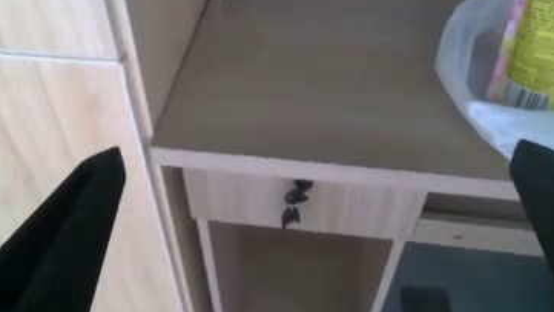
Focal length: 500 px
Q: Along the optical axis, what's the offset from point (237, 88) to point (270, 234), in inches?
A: 19.4
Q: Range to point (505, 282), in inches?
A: 46.6
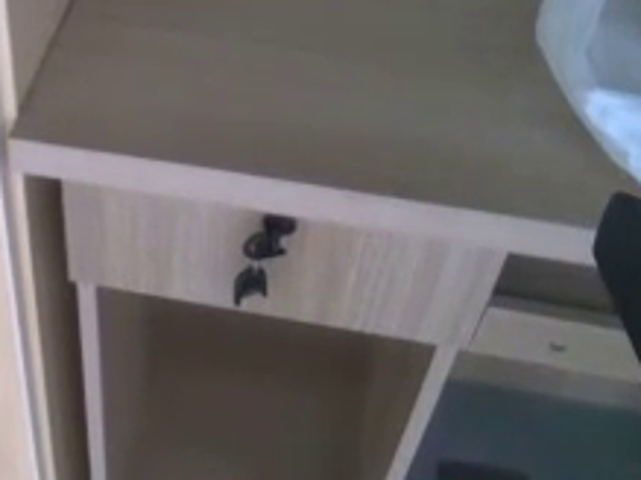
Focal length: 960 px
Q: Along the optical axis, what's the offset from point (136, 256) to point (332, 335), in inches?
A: 21.4
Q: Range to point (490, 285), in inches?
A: 26.0
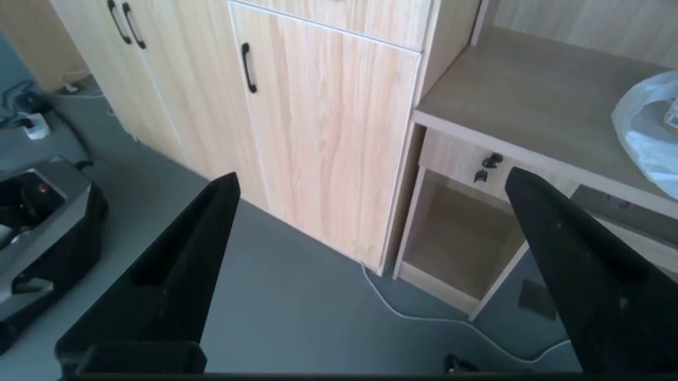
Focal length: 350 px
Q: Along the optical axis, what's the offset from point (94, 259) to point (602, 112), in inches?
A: -19.6
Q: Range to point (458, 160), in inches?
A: 27.9
